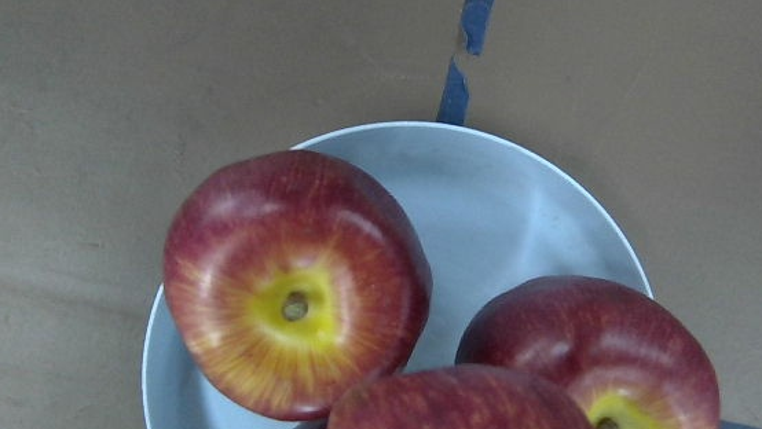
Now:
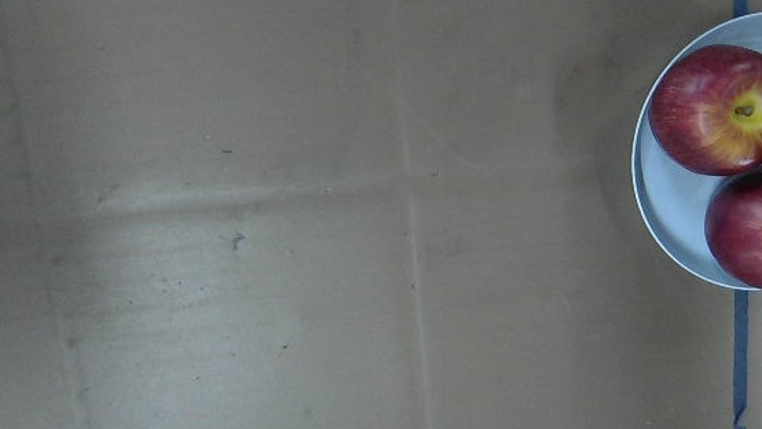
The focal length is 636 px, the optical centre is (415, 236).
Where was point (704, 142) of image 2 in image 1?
[194, 344]
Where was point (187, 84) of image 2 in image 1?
out of view
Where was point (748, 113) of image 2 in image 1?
[300, 313]
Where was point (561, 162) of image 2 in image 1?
[59, 274]
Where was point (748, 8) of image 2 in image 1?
[465, 116]
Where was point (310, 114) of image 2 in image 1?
out of view
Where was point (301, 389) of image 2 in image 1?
out of view
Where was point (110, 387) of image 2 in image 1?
out of view
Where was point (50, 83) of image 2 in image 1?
out of view
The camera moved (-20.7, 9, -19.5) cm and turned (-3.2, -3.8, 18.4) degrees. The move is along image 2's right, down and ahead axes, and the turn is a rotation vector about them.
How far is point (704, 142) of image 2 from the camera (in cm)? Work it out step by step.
In image 1: (194, 344)
Lens distortion: small
With the camera's turn undone = (194, 344) rotated by (3.2, 3.8, -18.4) degrees = (280, 362)
Parallax in x = 280 − 704 = -424 px
Pixels from centre = 280 − 415 = -135 px
Depth = (focal length × move right − pixels from centre × move ahead) ÷ parallax = (636 × (-20.7) − (-135) × (-19.5)) ÷ (-424) = (-13165.2 − 2632.5) ÷ (-424) = -15797.7 ÷ (-424) = 37.3 cm
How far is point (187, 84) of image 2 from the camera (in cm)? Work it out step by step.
In image 1: out of view, so can't triangulate
Depth ≈ 42.1 cm
